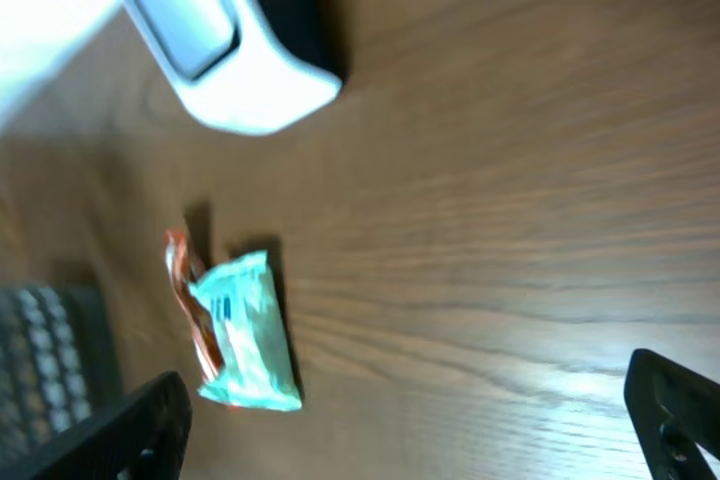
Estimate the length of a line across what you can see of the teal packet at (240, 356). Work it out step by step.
Real span ≈ 11.4 cm
Endpoints: (219, 266), (252, 407)
Span in the image = √((252 - 219)² + (407 - 266)²) = 145 px
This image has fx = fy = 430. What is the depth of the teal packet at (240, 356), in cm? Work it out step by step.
Depth = focal length · real span / span in the image = 430 · 11.4 / 145 = 33.8 cm
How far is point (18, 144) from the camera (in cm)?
67.6
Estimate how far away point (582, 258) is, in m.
0.20
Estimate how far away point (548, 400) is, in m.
0.23
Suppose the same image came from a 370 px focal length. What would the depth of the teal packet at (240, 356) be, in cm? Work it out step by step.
Depth = focal length · real span / span in the image = 370 · 11.4 / 145 = 29.1 cm
